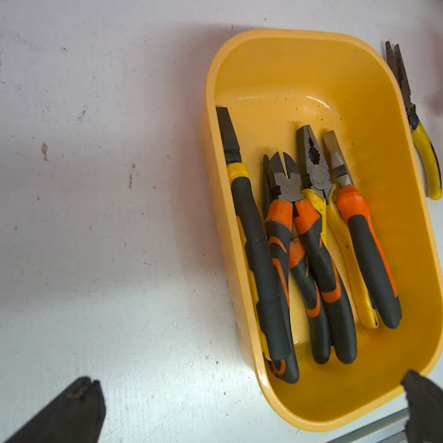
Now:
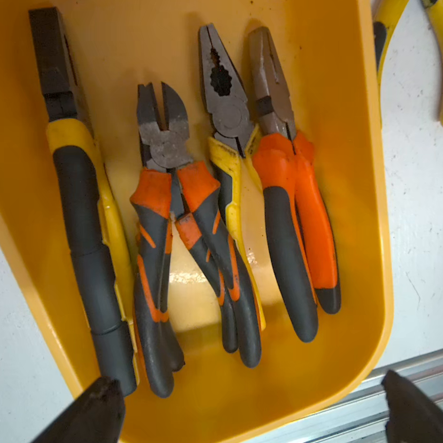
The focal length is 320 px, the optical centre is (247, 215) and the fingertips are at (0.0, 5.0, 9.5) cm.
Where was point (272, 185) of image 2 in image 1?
[354, 214]
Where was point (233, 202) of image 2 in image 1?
[323, 232]
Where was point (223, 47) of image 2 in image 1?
[314, 138]
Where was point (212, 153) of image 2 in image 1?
[310, 198]
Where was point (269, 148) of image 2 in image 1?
[348, 192]
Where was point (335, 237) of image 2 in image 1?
[390, 261]
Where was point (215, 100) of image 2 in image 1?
[311, 166]
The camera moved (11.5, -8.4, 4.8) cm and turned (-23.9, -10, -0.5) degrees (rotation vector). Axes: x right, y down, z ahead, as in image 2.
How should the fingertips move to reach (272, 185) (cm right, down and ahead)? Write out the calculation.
In image 1: (354, 214)
Lens distortion: small
Corrected for the turn = (354, 214) rotated by (23.9, 10, 0.5) degrees = (437, 67)
Shift in x = 437 - 272 = 165 px
Pixels from centre = 437 - 247 = 190 px
Depth = (focal length * move right - pixels from centre * move ahead) / shift = (320 * 11.5 - 190 * 4.8) / 165 = (3680 - 912) / 165 = 2768 / 165 = 16.8 cm
Right of the camera = (x - centre x) * depth / focal length = (272 - 247) * 16.8 / 320 = 1.3 cm
Down from the camera = (y - centre y) * depth / focal length = (185 - 215) * 16.8 / 320 = -1.6 cm
From the fingertips = (right, down, depth) - fingertips = (1.3, -1.6, 16.8) - (0.0, 5.0, 9.5) = (1.3, -6.6, 7.3) cm
Between the fingers? no
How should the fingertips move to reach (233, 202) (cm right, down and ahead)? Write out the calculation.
In image 1: (323, 232)
Lens distortion: small
Corrected for the turn = (323, 232) rotated by (23.9, 10, 0.5) degrees = (394, 90)
Shift in x = 394 - 233 = 161 px
Pixels from centre = 394 - 247 = 147 px
Depth = (focal length * move right - pixels from centre * move ahead) / shift = (320 * 11.5 - 147 * 4.8) / 161 = (3680 - 705.6) / 161 = 2974.4 / 161 = 18.5 cm
Right of the camera = (x - centre x) * depth / focal length = (233 - 247) * 18.5 / 320 = -0.8 cm
Down from the camera = (y - centre y) * depth / focal length = (202 - 215) * 18.5 / 320 = -0.8 cm
From the fingertips = (right, down, depth) - fingertips = (-0.8, -0.8, 18.5) - (0.0, 5.0, 9.5) = (-0.8, -5.8, 9.0) cm
Between the fingers? no
